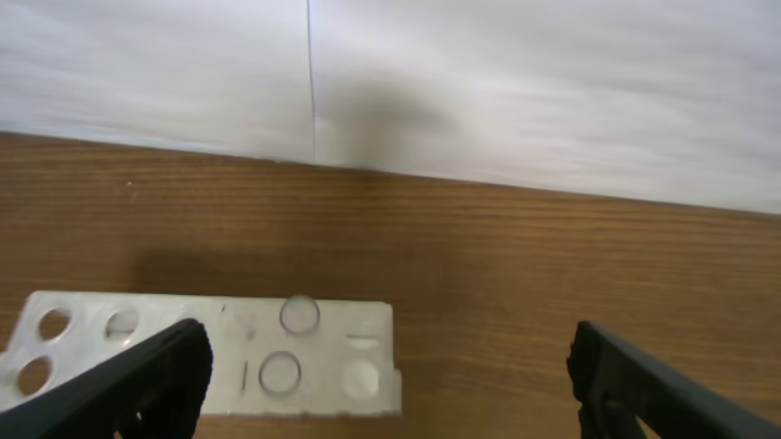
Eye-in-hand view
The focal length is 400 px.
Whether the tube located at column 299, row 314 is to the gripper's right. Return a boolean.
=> false
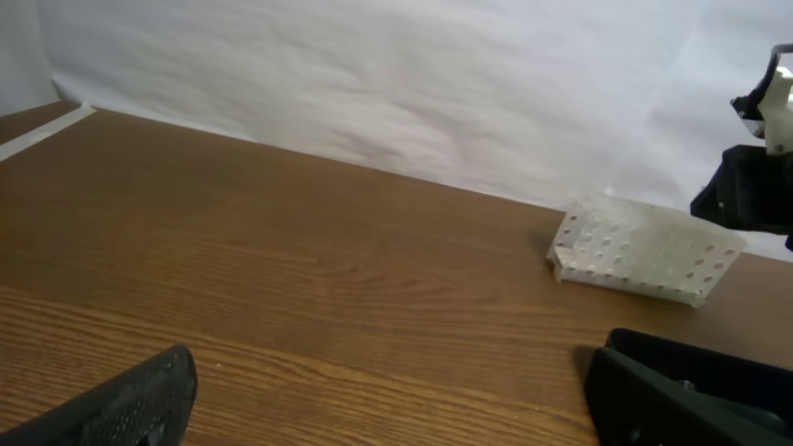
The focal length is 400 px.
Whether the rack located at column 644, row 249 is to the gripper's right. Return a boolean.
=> true
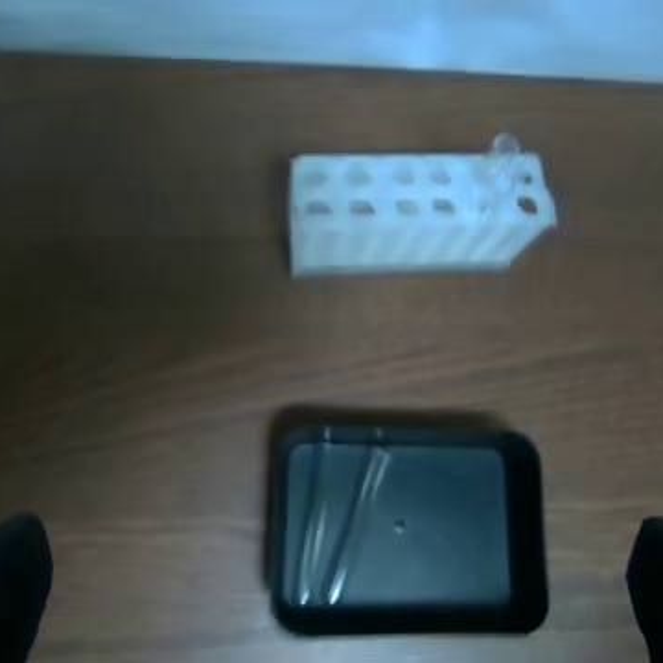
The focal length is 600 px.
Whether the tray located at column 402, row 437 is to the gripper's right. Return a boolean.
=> true
